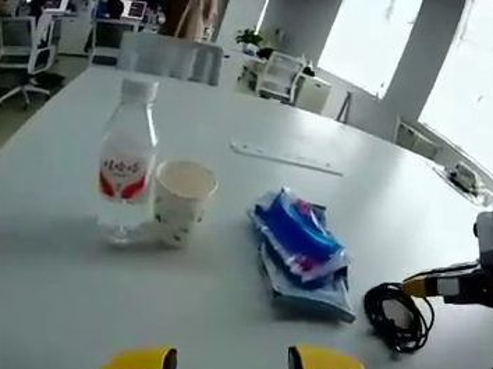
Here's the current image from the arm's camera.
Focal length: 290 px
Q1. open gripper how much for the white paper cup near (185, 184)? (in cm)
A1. 5.3 cm

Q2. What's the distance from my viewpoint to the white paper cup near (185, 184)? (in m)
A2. 0.340 m

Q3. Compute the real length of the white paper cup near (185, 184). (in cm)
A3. 9.4 cm

